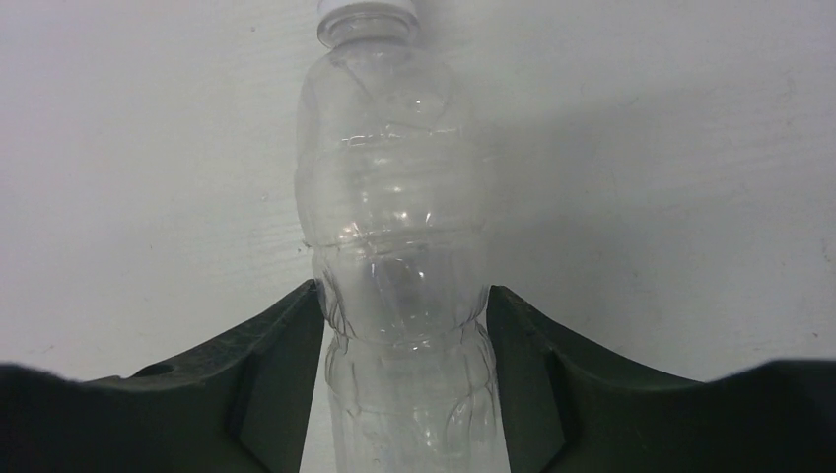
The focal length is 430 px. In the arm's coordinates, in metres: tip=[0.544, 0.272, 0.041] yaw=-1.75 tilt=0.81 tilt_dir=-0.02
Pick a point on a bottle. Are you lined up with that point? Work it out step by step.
Bottle: at (390, 199)
Going straight down, the gripper lands at: (406, 288)
Offset right in the image ~ -0.004 m
Offset up in the image ~ 0.031 m
Image right, in the arm's axes = (cos(yaw), sin(yaw)) = (cos(-1.75), sin(-1.75)) = (-0.178, -0.984)
Image up, in the arm's axes = (-sin(yaw), cos(yaw)) = (0.984, -0.178)
Move = offset right * image right + offset up * image up = -0.004 * (-0.178, -0.984) + 0.031 * (0.984, -0.178) = (0.031, -0.002) m
New position = tip + move = (0.544, 0.272) + (0.031, -0.002) = (0.575, 0.270) m
Length of the move = sqrt(0.031**2 + (-0.002)**2) = 0.031 m
Lined up (within 0.02 m)? 0.031 >= 0.02, so no
